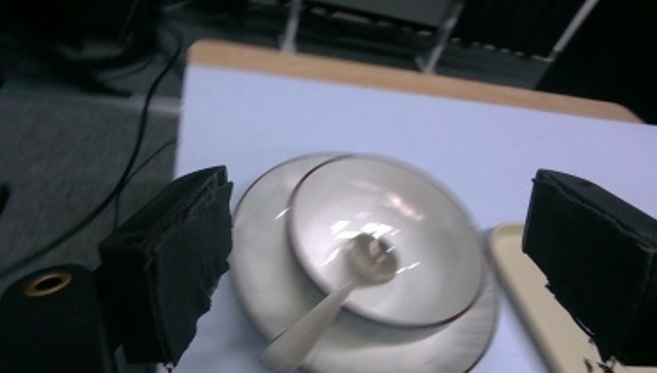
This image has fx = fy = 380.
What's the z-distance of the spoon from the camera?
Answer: Close to 0.177 metres.
